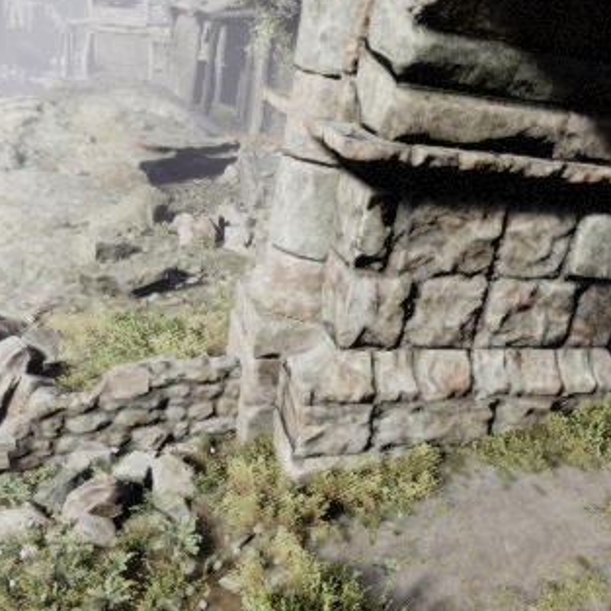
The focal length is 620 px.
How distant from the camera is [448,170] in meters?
4.02

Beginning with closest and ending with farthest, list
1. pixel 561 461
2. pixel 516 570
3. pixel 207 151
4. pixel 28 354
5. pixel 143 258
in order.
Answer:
pixel 516 570
pixel 561 461
pixel 28 354
pixel 143 258
pixel 207 151

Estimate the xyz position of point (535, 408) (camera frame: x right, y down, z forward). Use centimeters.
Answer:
(193, 86, 513)

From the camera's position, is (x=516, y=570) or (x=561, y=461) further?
(x=561, y=461)

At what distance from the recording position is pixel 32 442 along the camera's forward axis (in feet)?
16.8

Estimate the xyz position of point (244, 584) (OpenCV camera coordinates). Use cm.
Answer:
(-36, 172, 390)

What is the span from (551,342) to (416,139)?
2.30 m

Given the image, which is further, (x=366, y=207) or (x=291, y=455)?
(x=291, y=455)

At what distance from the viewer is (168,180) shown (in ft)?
53.2

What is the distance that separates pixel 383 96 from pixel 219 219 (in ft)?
25.2

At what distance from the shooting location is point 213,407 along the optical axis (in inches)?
211

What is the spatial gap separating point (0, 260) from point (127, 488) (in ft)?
20.9

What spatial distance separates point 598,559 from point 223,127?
29.5 meters

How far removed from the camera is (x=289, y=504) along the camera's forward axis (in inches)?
177

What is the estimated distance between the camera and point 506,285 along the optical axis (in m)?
4.76

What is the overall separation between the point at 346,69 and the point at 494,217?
4.86ft

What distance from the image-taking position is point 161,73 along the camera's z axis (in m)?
55.6

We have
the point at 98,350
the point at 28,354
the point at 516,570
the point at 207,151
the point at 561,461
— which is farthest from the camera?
the point at 207,151

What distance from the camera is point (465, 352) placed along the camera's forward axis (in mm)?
4917

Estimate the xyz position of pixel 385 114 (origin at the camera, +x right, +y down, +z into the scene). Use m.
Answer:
(0.50, -1.17, 3.77)

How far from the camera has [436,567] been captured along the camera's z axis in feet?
13.0

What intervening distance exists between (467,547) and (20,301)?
6968mm

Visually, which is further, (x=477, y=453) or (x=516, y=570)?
(x=477, y=453)
